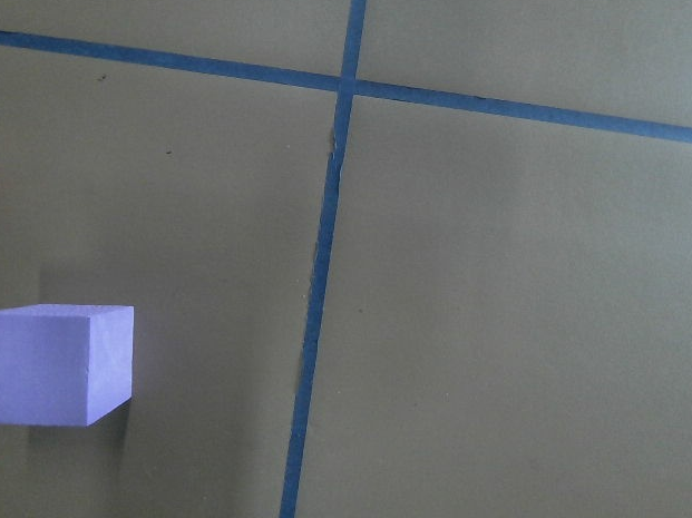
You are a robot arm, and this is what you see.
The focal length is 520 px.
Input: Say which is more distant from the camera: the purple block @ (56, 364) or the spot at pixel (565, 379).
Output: The spot at pixel (565, 379).
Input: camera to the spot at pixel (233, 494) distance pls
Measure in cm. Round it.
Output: About 34 centimetres.
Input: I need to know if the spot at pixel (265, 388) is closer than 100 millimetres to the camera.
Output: No.
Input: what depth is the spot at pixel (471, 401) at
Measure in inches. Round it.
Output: About 13 inches.
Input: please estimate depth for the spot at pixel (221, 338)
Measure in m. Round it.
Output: About 0.34 metres.
